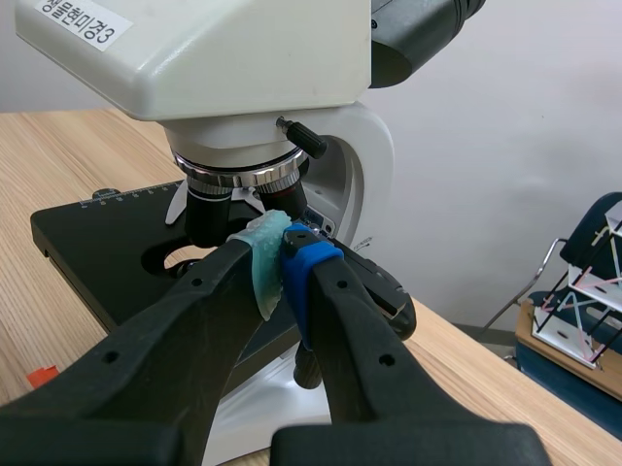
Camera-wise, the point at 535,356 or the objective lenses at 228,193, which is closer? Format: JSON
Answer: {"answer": "objective lenses at 228,193"}
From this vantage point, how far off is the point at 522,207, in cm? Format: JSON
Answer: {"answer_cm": 124.3}
